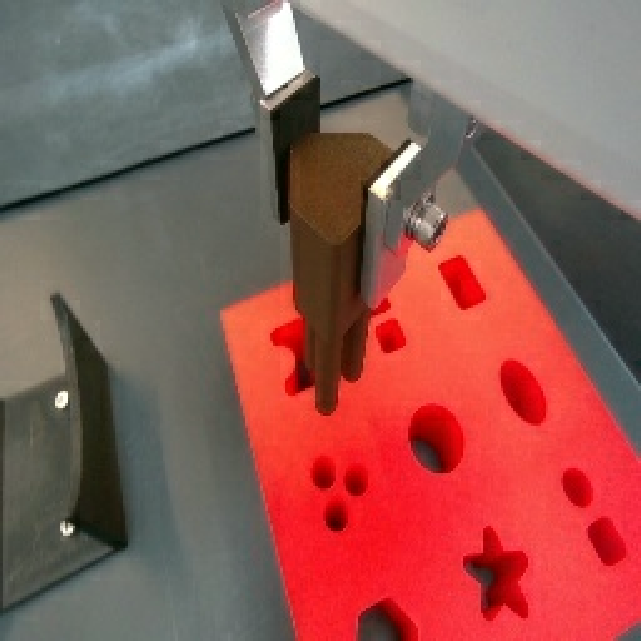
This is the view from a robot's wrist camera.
distance camera to pixel (86, 492) (centimeters) = 23
d(pixel (136, 131), pixel (86, 492)) (centimeters) = 30
z offset pixel (559, 451) from pixel (547, 128) (centimeters) = 18
pixel (136, 131) camera depth (centimeters) = 42
depth reading for pixel (394, 607) (centimeters) = 22
depth of pixel (319, 607) (centimeters) = 21
pixel (589, 514) → pixel (394, 607) length (centimeters) = 13
